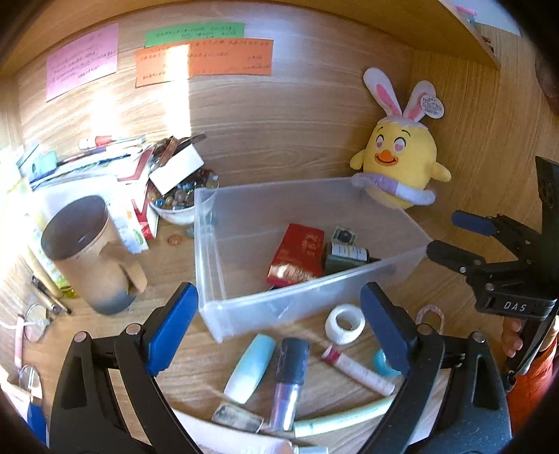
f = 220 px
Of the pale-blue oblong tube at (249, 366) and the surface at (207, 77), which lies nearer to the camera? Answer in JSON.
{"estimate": "pale-blue oblong tube at (249, 366)"}
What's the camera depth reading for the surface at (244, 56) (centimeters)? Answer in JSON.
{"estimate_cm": 24.5}
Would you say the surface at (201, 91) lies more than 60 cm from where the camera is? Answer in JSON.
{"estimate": false}
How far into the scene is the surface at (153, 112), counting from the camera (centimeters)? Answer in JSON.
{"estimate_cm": 25.1}
